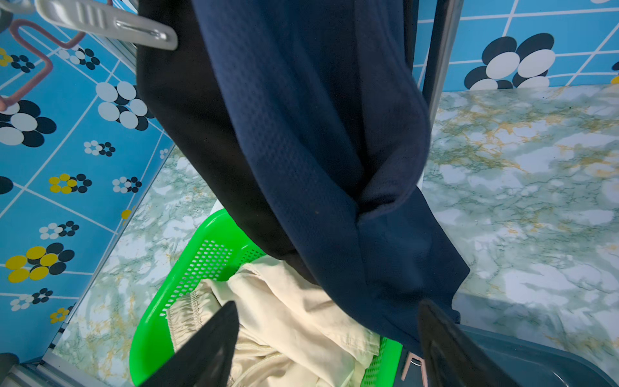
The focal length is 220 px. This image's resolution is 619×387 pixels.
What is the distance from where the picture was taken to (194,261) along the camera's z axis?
0.392 m

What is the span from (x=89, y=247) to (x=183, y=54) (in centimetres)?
76.8

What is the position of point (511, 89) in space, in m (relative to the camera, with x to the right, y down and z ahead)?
(0.428, -0.211, 0.488)

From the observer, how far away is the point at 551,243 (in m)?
0.343

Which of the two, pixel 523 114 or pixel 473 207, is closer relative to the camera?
pixel 473 207

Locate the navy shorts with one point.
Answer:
[301,133]

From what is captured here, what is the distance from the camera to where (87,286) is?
573mm

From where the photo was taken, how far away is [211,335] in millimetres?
71

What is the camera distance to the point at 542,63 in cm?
43.1

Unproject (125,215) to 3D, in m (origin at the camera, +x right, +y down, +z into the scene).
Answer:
(-0.597, 0.075, 0.657)

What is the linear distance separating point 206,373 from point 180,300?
14.36 inches

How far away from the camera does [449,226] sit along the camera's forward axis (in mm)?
391

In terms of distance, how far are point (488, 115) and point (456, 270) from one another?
1.112 feet

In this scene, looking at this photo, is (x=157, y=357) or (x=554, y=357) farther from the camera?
(x=157, y=357)

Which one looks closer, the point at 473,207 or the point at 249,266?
the point at 249,266

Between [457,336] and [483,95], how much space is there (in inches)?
23.29

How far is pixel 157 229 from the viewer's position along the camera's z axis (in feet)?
1.815

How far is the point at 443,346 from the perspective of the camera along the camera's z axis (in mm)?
74
